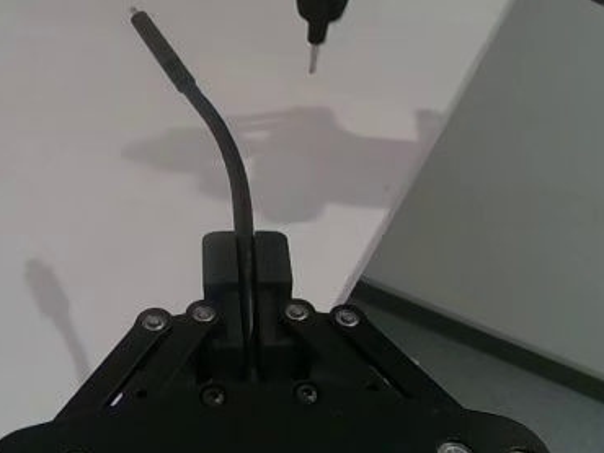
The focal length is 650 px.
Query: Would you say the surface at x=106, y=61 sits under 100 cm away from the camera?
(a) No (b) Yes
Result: b
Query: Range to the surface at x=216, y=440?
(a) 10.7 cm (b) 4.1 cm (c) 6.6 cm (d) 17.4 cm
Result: a
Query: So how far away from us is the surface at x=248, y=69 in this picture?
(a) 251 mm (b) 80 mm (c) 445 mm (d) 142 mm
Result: c
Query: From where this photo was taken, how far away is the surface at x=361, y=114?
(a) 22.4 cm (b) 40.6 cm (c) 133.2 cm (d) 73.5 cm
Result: b
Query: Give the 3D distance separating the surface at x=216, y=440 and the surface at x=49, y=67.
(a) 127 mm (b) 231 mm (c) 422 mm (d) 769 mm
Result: c
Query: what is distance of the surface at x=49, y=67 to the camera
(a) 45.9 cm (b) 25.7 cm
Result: a
